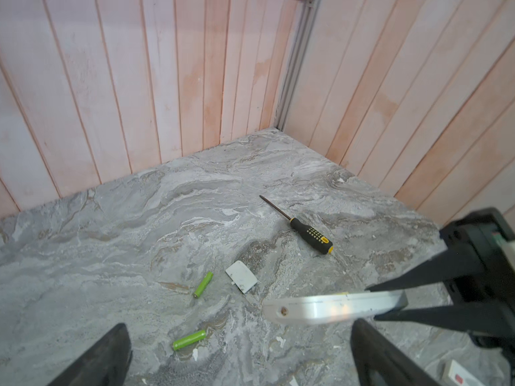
**Question:** Which way, left or right in the camera view, would the screwdriver seen at 313,237 need to slide to close the horizontal gap with the green battery seen at 183,342? Answer in JSON.
**Answer:** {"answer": "left"}

**Question:** Reading the picture like a line of English text, which of the screwdriver seen at 313,237 or the green battery seen at 183,342 would you reach first? Answer in JSON.
**Answer:** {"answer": "the green battery"}

